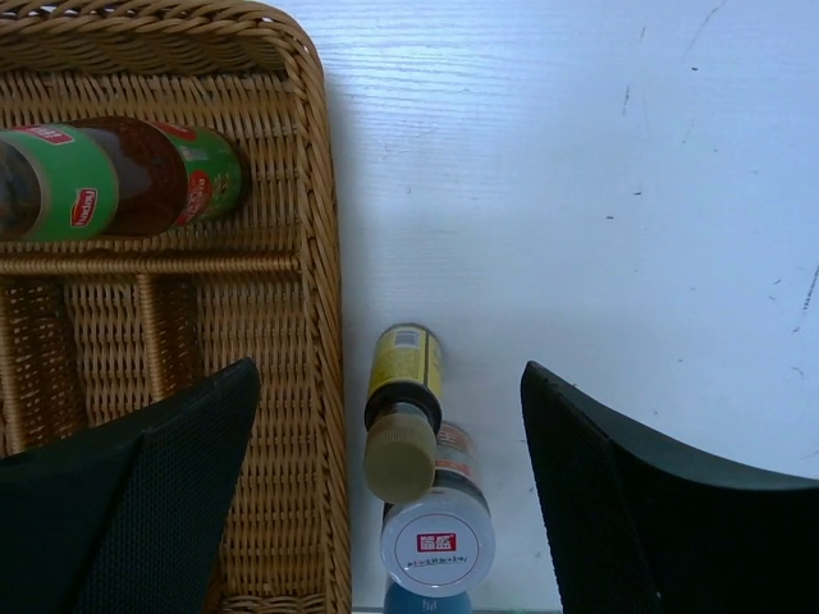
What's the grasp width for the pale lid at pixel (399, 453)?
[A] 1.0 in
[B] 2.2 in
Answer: A
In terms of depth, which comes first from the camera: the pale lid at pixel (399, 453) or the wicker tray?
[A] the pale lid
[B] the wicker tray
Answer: A
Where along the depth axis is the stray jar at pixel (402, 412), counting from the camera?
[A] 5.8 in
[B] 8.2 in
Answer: B
